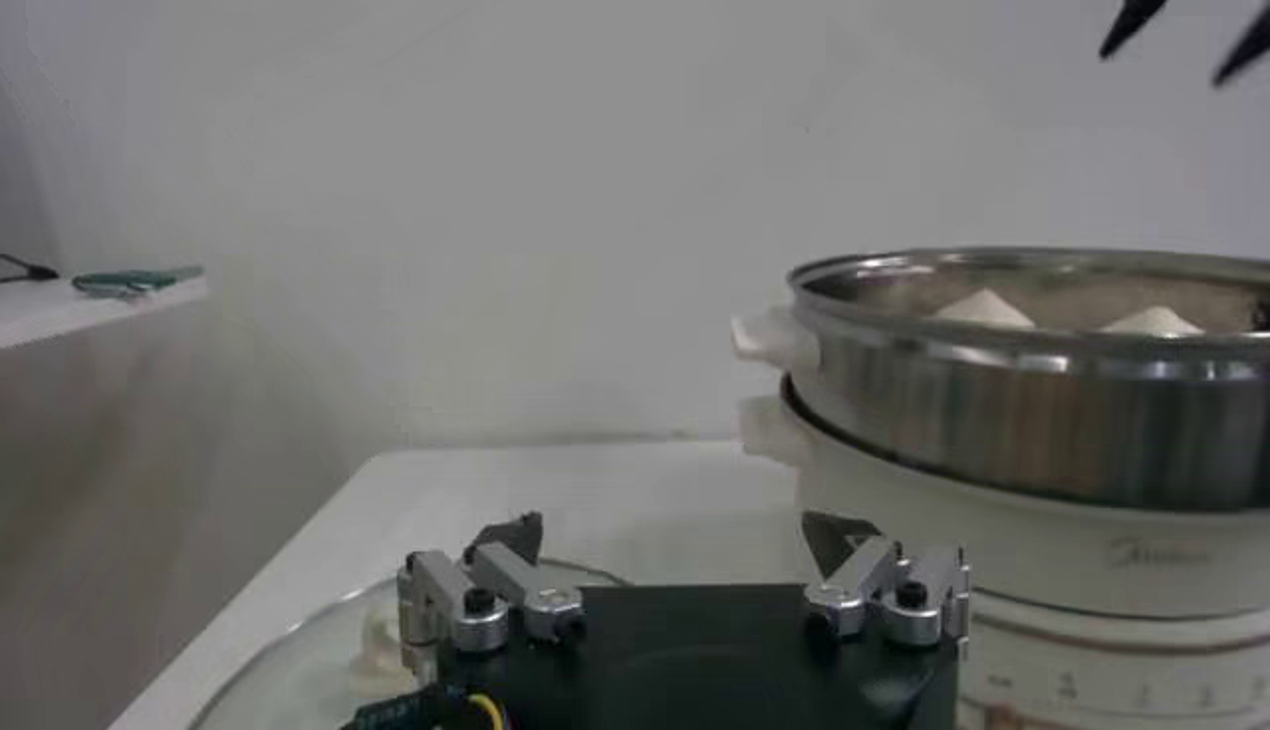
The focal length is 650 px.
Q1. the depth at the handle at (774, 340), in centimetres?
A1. ~37.1 centimetres

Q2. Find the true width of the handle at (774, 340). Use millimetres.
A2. ~47 millimetres

